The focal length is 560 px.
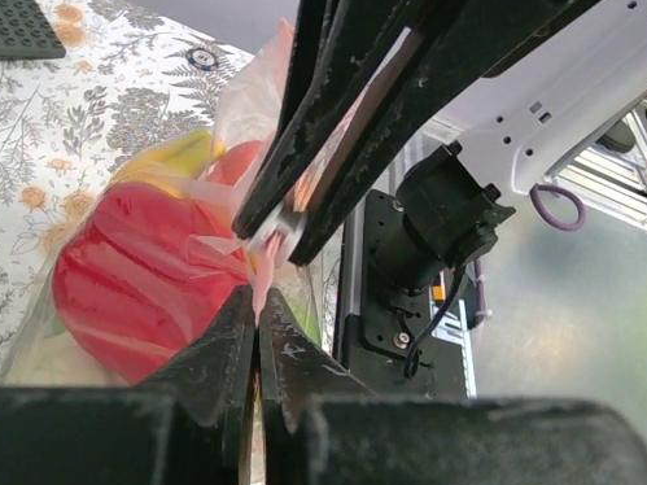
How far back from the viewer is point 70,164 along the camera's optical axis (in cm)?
47.7

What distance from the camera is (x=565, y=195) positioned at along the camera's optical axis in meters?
0.817

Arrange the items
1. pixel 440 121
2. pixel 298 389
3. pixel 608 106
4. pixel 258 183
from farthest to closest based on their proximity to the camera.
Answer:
1. pixel 440 121
2. pixel 608 106
3. pixel 258 183
4. pixel 298 389

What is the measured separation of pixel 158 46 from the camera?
63.0cm

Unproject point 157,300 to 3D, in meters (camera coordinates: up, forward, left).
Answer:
(-0.021, 0.200, 0.061)

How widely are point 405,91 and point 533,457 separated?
0.089 m

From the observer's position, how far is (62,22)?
584 millimetres

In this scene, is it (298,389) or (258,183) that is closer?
(298,389)

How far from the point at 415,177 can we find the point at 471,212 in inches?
2.21

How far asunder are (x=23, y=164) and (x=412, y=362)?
382 mm

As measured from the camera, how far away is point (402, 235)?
52.0cm

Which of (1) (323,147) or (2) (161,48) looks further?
(2) (161,48)

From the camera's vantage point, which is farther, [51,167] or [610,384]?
[610,384]

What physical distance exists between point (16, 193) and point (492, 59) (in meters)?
0.434

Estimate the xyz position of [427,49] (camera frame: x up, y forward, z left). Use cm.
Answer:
(3.7, 10.9, -2.0)

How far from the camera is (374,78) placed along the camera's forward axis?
11.8 cm

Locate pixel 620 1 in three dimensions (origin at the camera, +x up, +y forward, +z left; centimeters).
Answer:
(16.2, 39.0, -19.8)

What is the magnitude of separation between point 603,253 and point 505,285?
8.55 inches

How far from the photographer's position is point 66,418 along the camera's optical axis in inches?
1.26

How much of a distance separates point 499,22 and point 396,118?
0.025 m

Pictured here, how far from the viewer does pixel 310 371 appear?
3.50 inches

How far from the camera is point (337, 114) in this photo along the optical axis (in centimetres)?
11.5

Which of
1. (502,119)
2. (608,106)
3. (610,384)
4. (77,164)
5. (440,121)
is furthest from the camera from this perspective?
(440,121)
